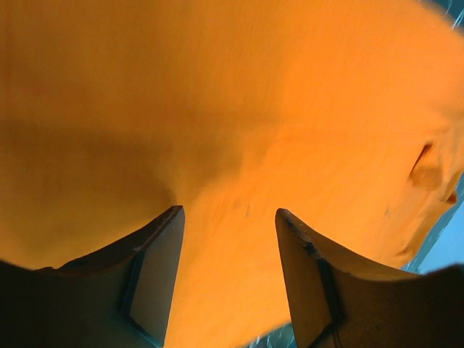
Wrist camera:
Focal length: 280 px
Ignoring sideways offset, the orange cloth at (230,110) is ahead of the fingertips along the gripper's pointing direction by 4 centimeters.
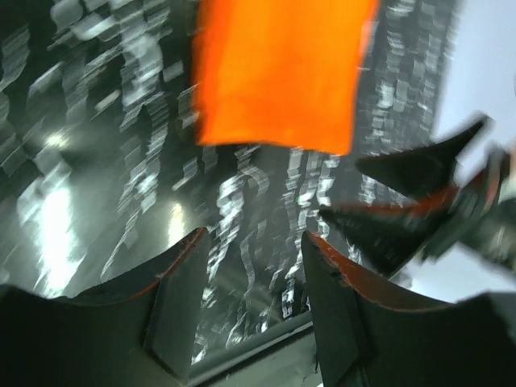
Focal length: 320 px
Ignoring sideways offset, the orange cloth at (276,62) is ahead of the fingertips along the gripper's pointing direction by 22 centimeters.
